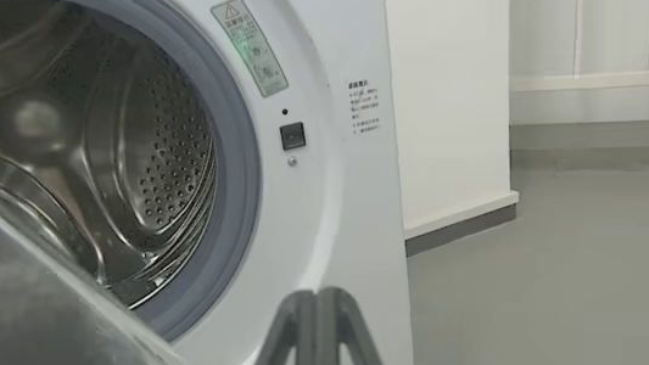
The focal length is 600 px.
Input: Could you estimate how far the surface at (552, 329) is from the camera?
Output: approx. 1.015 metres
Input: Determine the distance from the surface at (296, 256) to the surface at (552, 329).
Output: approx. 0.643 metres
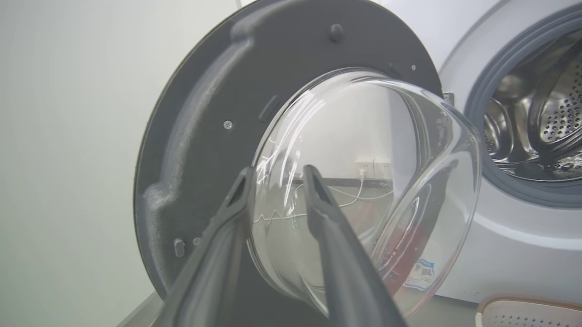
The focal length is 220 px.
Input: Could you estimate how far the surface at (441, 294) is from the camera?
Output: approx. 0.552 metres
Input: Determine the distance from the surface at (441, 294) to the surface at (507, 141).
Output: approx. 0.413 metres
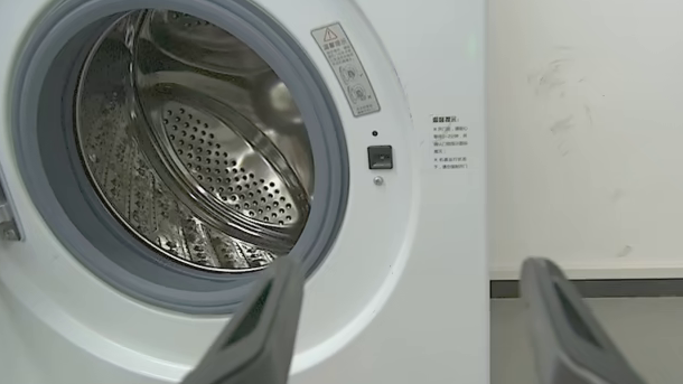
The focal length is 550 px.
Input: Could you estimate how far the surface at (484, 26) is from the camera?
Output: approx. 0.436 metres
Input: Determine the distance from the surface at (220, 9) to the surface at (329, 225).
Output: approx. 0.212 metres
